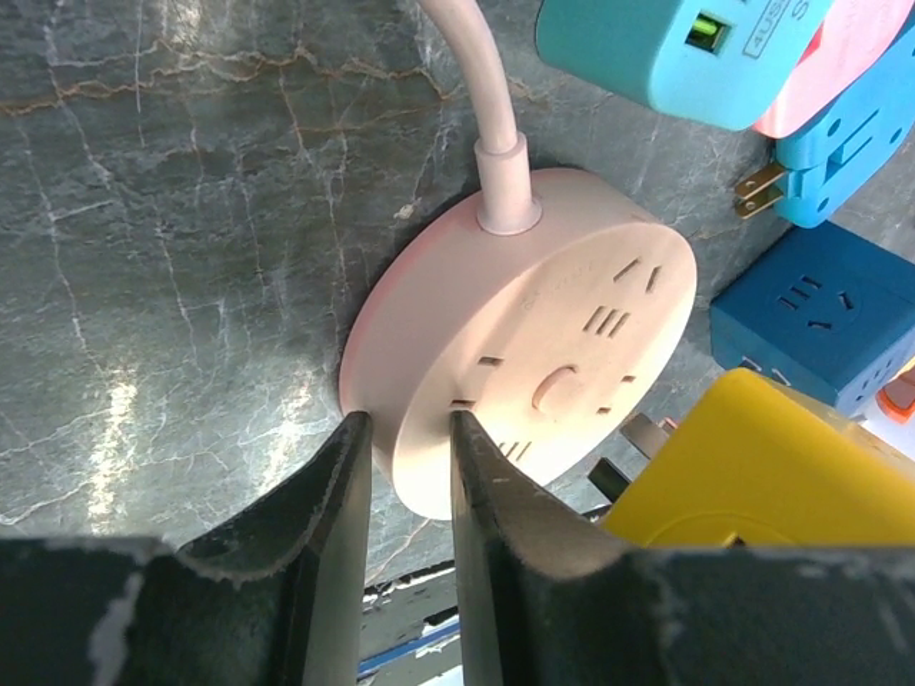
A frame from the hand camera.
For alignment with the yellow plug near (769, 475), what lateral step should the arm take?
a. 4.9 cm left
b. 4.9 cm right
b
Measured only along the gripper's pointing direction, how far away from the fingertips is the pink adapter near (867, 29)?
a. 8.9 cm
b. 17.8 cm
a
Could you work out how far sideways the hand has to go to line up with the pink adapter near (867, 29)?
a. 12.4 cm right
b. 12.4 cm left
a
